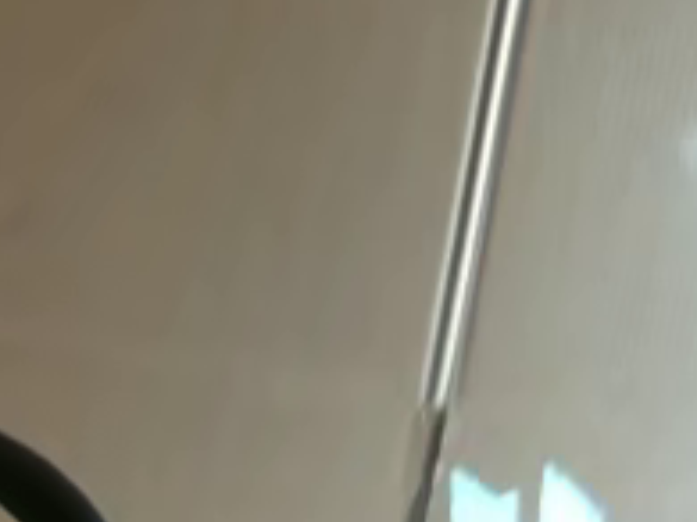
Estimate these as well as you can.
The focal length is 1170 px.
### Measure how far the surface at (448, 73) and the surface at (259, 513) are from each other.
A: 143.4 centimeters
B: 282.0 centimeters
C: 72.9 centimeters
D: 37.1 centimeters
D

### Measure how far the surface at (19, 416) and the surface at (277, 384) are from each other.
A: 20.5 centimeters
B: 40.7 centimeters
A

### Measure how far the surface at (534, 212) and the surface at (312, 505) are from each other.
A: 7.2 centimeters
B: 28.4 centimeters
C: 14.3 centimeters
B

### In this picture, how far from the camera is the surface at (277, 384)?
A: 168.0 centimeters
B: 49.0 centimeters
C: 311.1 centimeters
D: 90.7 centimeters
D

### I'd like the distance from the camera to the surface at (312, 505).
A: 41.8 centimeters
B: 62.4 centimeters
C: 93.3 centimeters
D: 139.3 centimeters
C

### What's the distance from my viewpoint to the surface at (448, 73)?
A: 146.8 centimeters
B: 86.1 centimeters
B

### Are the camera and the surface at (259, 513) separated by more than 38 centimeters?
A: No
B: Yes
B

